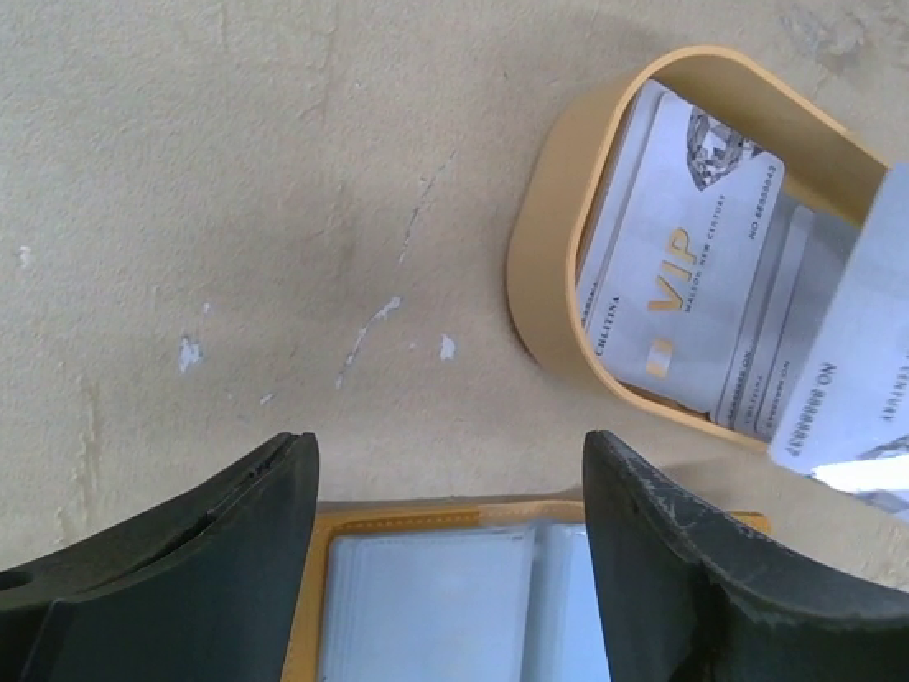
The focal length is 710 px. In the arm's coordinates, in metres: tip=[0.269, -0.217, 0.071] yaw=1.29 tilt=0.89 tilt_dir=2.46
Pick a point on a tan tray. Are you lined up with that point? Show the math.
Tan tray: pixel (835, 172)
Going straight down, the gripper lands at: (367, 410)
Offset right in the picture: about 0.156 m
Offset up in the picture: about 0.076 m
Picture right, in the arm's axes = (cos(yaw), sin(yaw)) = (cos(1.29), sin(1.29)) = (0.277, 0.961)
Picture up, in the arm's axes = (-sin(yaw), cos(yaw)) = (-0.961, 0.277)
Move = offset right * picture right + offset up * picture up = 0.156 * (0.277, 0.961) + 0.076 * (-0.961, 0.277) = (-0.030, 0.171) m
Goal = tip + move = (0.269, -0.217) + (-0.030, 0.171) = (0.239, -0.046) m
Length of the move = sqrt((-0.030)^2 + 0.171^2) = 0.174 m
Lined up (within 0.02 m)? 0.174 >= 0.02, so no
